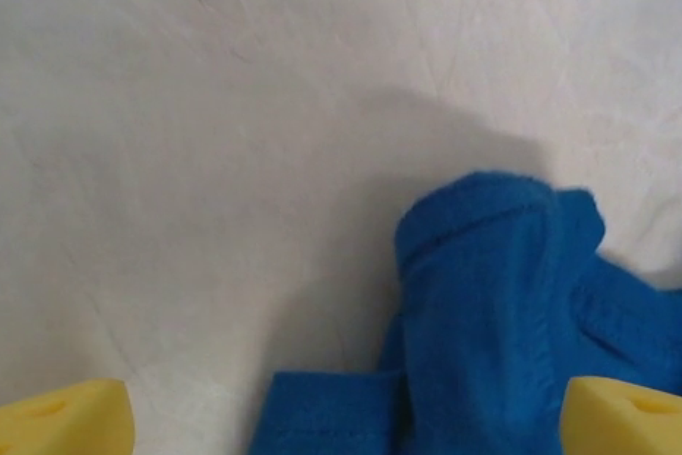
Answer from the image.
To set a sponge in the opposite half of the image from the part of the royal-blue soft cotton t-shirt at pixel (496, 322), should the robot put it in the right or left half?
Left

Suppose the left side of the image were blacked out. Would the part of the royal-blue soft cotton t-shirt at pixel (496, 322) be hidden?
No

